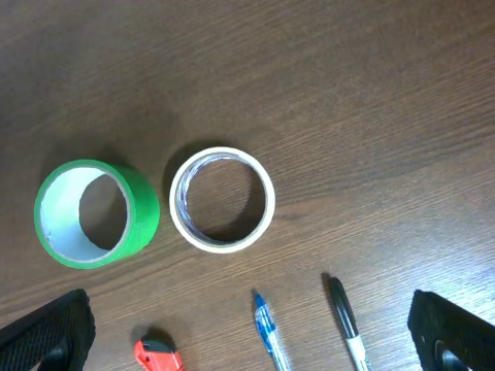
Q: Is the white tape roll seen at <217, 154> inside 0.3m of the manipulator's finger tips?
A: yep
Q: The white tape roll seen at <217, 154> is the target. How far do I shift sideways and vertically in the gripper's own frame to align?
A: left: 0.033m, down: 0.026m
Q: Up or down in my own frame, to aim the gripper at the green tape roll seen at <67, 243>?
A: down
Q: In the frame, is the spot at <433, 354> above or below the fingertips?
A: below
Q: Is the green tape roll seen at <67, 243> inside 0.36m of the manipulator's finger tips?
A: yep
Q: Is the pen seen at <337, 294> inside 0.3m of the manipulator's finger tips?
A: yep
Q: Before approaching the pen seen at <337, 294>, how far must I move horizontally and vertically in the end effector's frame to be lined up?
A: right: 0.072m, down: 0.135m
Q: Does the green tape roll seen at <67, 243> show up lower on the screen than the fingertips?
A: nope
